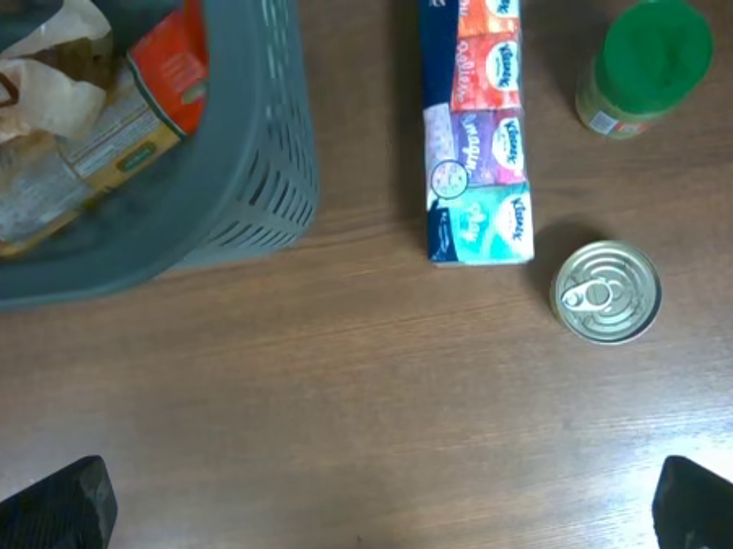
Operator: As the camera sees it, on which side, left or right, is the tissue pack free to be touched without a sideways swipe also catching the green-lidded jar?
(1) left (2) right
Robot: 1
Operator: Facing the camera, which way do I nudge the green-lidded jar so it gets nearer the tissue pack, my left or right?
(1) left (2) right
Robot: 2
